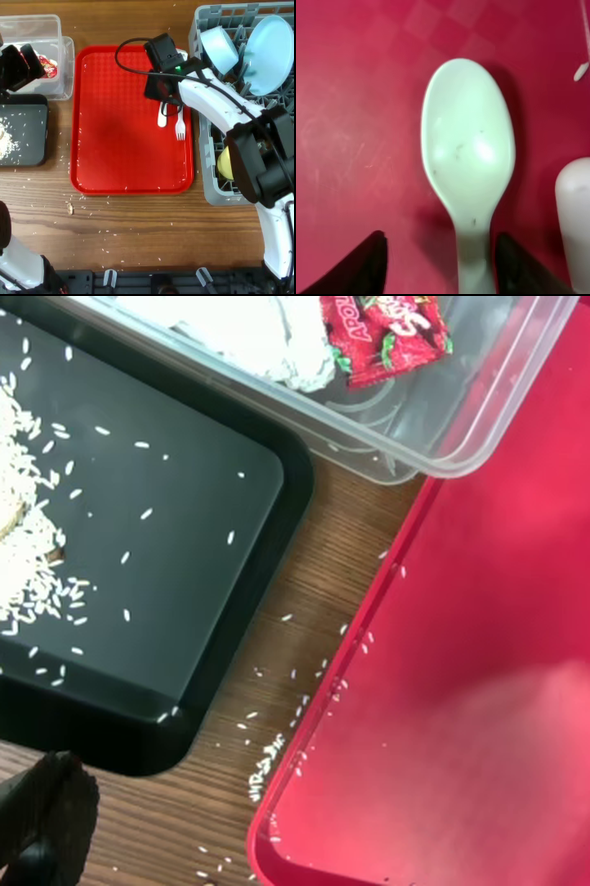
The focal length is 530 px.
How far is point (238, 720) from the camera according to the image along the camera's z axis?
316 mm

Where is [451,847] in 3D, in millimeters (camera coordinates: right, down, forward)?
(110, 180, 361)

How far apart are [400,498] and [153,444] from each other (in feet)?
0.432

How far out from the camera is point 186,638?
0.972ft

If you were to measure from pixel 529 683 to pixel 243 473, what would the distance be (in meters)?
0.224

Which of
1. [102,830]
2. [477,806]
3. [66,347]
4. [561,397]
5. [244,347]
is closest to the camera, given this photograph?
[244,347]

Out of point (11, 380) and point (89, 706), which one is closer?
point (11, 380)

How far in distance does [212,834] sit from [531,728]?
0.717 ft

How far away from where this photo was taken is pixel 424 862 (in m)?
0.361

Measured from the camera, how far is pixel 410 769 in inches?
13.34

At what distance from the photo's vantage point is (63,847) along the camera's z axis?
0.090 metres

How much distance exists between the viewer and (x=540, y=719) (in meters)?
0.343

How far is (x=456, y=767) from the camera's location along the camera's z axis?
34.3 centimetres

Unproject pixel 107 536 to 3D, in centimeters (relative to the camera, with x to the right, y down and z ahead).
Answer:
(-9.3, -2.7, 27.6)

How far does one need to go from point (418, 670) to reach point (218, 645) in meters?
0.121

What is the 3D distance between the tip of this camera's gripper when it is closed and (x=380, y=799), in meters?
0.272

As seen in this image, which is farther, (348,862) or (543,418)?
(348,862)

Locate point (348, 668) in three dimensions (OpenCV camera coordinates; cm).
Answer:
(3.2, 4.6, 31.4)

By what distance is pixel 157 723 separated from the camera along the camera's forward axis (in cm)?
30.6

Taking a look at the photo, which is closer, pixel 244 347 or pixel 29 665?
pixel 244 347

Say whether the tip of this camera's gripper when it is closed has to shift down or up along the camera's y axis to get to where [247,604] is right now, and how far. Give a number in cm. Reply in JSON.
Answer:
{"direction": "up", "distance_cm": 2.7}

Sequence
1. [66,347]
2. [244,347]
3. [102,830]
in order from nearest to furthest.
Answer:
[244,347], [66,347], [102,830]

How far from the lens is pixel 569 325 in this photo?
27.9cm

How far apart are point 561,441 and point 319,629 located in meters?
0.179

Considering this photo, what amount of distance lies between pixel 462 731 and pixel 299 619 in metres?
0.135

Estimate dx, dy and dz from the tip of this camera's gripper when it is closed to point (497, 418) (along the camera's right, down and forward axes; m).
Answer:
(0.063, -0.096, 0.088)

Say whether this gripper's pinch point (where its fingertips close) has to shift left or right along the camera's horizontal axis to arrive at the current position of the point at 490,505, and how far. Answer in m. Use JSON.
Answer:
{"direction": "right", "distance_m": 0.105}
